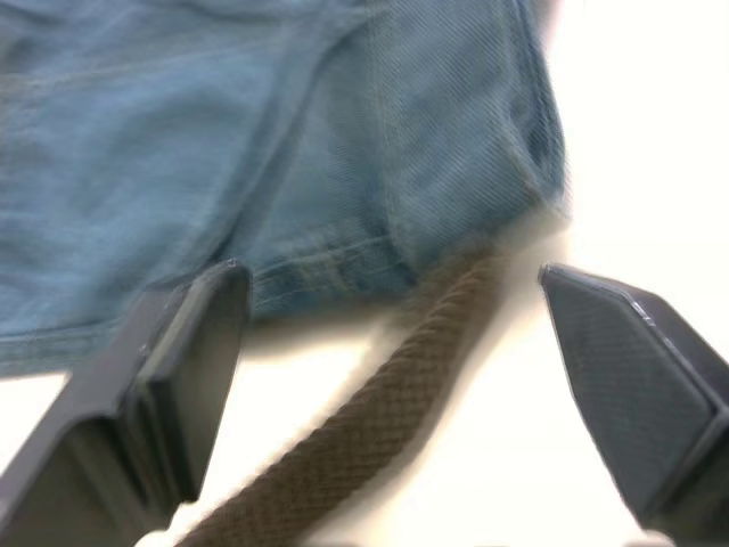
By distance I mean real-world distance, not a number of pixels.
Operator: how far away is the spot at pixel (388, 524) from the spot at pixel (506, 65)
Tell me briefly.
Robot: The distance is about 13.6 cm.
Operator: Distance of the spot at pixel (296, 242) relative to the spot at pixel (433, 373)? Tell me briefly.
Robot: Approximately 6.3 cm.
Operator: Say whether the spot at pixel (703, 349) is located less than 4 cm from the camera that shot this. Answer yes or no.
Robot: No
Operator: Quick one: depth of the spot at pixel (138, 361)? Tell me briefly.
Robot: Roughly 6.1 cm from the viewpoint.
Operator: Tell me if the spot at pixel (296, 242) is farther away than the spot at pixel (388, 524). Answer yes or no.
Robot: Yes
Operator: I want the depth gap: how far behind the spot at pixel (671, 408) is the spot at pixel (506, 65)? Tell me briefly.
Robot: Something like 6.8 cm.
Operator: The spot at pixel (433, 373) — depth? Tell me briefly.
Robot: 11.8 cm, roughly.
